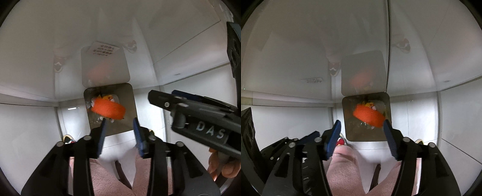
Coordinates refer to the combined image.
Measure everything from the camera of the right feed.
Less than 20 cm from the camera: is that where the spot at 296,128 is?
No.
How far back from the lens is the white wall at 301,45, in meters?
0.055 m, roughly.
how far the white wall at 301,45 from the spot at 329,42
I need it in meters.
I'd say 0.025 m.
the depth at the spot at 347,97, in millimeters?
It's roughly 377 mm from the lens.
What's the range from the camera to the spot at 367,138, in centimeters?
35.7 cm.
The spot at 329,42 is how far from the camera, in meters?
The camera is 0.062 m from the spot at 329,42.
